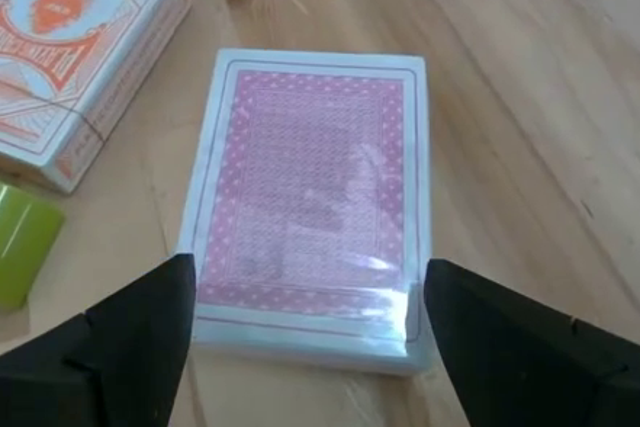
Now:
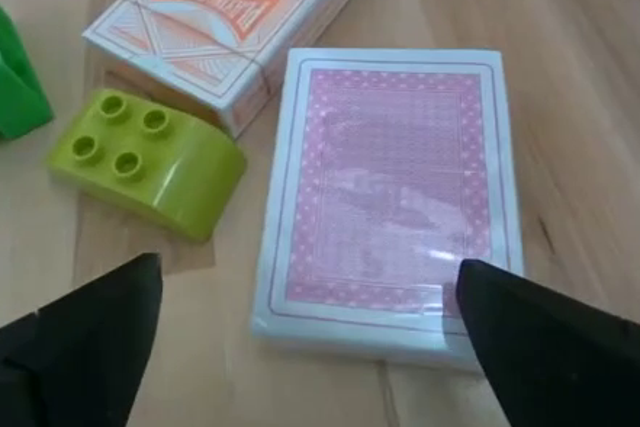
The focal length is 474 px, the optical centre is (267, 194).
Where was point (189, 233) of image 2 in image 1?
out of view
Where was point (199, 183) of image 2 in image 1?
[1, 249]
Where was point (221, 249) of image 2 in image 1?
[37, 314]
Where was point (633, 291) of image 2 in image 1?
hidden
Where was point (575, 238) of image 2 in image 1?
hidden
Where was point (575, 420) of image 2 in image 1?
on the gripper
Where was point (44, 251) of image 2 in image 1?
out of view
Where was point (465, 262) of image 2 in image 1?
on the gripper
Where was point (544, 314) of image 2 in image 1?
on the gripper
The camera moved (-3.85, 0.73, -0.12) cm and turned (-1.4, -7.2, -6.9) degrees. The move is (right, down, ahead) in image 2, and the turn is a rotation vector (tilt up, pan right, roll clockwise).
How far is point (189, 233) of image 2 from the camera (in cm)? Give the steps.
In image 1: out of view, so can't triangulate
Depth ~ 14.1 cm
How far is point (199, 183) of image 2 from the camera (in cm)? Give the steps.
In image 1: (1, 249)
Lens distortion: small
Without the rotation = (1, 249) rotated by (1.4, 7.2, 6.9) degrees = (71, 207)
Disparity in x = 71 - 199 = -128 px
Pixels from centre = 71 - 267 = -196 px
Depth = (focal length * move right - pixels from centre * move ahead) / disparity = (474 * (-3.85) - (-196) * (-0.12)) / (-128) = (-1824.9 - 23.52) / (-128) = -1848.42 / (-128) = 14.4 cm
